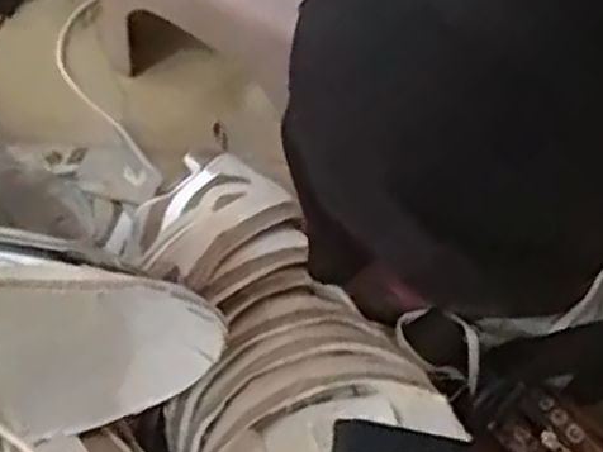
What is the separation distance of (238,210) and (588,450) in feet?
0.865

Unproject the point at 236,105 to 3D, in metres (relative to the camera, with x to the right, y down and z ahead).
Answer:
(-0.057, -0.106, 0.771)

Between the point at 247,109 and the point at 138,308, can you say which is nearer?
the point at 138,308

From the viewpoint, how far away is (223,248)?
1.845 ft

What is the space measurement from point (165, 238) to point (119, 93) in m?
0.270

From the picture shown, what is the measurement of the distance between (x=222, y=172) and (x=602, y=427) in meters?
0.354

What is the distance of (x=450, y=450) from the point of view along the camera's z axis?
39.1cm

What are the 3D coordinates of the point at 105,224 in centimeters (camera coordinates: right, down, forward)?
(-13.8, -0.1, 61.8)

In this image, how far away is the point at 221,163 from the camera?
0.602 metres

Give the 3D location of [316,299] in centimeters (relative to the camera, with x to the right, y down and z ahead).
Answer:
(1.0, 4.9, 58.7)

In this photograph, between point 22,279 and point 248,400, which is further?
point 248,400

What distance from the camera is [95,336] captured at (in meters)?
0.503

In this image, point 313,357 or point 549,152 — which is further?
point 313,357

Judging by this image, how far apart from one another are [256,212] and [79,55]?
12.41 inches

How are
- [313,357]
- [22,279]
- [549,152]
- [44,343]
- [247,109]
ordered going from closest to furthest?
1. [549,152]
2. [22,279]
3. [44,343]
4. [313,357]
5. [247,109]

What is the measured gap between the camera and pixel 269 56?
30.89 inches

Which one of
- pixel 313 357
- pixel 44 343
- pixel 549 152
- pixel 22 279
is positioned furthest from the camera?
pixel 313 357

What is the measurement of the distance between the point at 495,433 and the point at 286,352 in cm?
14.4

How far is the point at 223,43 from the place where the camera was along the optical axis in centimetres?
80.6

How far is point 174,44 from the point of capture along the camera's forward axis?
78.7 centimetres

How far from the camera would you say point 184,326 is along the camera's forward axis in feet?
1.712

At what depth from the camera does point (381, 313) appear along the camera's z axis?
67.8 cm

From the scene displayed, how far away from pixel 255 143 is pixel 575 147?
45.4 centimetres
